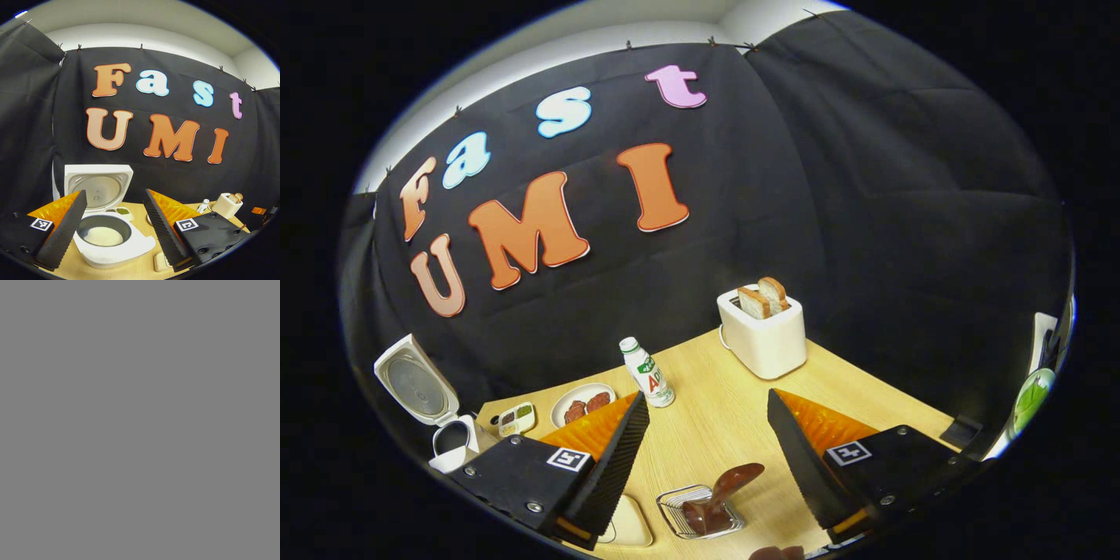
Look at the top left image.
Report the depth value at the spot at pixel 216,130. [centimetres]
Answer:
79.2 centimetres
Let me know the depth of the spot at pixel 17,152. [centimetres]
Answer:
42.7 centimetres
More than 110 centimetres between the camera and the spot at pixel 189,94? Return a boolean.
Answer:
false
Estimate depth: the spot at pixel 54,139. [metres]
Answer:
0.767 metres
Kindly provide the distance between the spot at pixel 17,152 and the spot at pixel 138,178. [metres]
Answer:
0.785 metres
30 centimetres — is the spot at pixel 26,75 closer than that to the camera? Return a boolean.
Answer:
false
